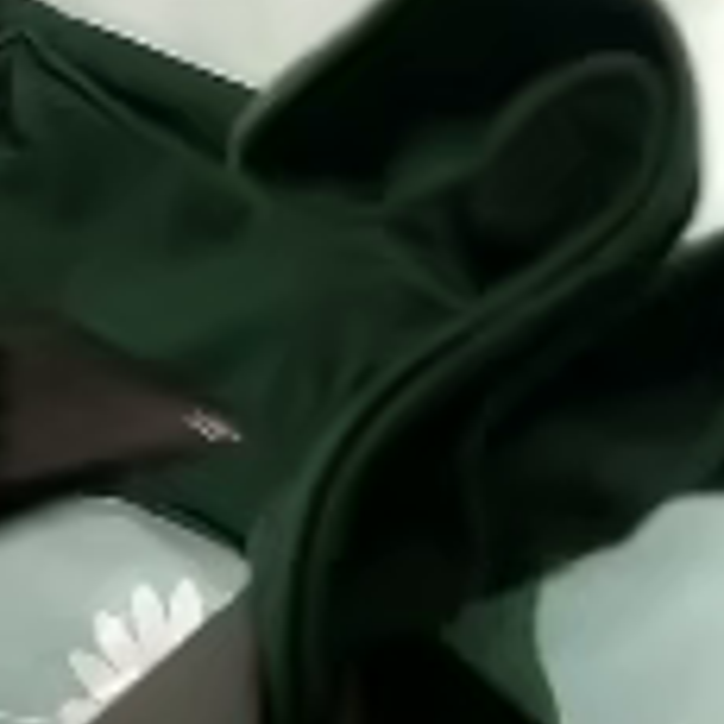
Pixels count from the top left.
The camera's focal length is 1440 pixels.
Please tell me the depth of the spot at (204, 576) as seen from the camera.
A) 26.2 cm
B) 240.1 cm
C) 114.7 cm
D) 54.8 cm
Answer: D)
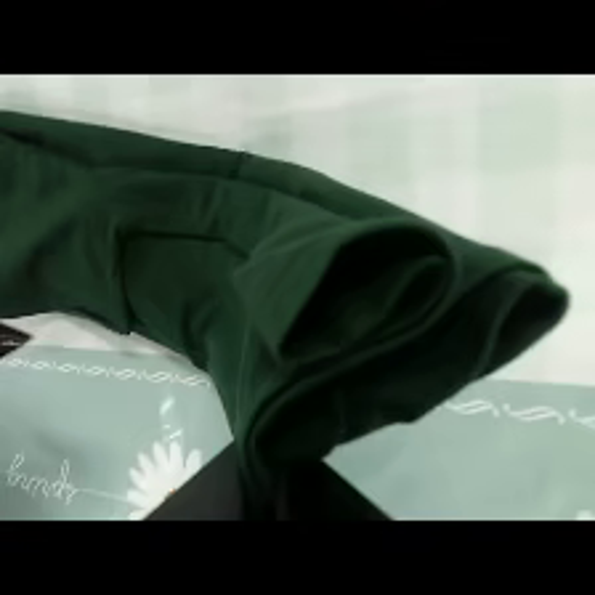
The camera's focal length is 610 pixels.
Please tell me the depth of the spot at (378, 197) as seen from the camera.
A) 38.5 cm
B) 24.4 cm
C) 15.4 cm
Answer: A)
